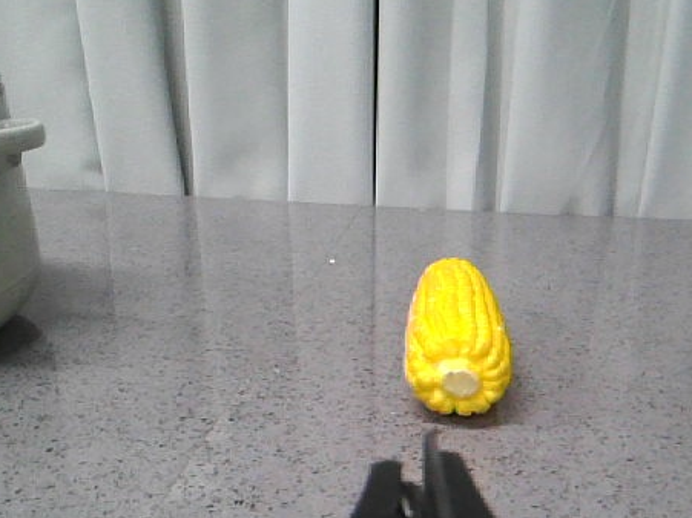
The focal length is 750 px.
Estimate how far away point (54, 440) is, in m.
0.332
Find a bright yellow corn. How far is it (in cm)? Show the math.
Pixel: (459, 350)
Edges: (405, 337), (507, 337)
Span in pixels = 507 - 405 = 102 px
Real span ≈ 4.9 cm
Depth = focal length × real span / span in pixels = 750 × 4.9 / 102 = 36.0 cm
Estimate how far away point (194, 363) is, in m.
0.409
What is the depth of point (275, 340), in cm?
44.2
